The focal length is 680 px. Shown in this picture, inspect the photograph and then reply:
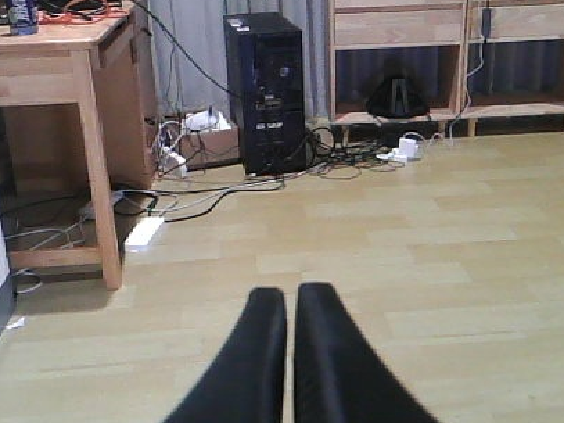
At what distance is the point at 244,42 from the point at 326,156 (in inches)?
25.66

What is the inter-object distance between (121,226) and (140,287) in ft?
1.427

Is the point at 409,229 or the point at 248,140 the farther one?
the point at 248,140

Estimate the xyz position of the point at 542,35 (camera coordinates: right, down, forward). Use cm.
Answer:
(113.1, -76.5, 293.5)

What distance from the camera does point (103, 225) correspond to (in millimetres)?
1927

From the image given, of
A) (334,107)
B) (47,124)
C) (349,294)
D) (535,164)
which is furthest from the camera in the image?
(334,107)

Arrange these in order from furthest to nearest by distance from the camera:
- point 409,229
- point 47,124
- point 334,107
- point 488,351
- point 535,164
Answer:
point 334,107
point 535,164
point 47,124
point 409,229
point 488,351

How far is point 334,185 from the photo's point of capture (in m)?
2.673

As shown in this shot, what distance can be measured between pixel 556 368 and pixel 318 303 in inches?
65.16

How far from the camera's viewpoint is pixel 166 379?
162.7 centimetres

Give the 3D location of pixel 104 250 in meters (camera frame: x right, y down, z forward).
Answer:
(-0.498, 0.108, 1.955)

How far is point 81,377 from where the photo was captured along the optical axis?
5.402 ft

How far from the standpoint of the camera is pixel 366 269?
80.78 inches

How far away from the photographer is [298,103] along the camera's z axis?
269.1cm

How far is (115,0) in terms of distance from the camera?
2.179 meters

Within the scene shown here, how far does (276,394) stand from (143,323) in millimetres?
1809

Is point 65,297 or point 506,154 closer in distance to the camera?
point 65,297

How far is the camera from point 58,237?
233.2 centimetres

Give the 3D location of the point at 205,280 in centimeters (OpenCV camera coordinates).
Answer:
(-22.2, 20.2, 202.7)

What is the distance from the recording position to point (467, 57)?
2.996 metres

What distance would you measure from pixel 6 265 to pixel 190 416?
194.9cm

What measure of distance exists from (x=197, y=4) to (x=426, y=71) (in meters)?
1.150

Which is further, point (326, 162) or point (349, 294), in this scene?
point (326, 162)
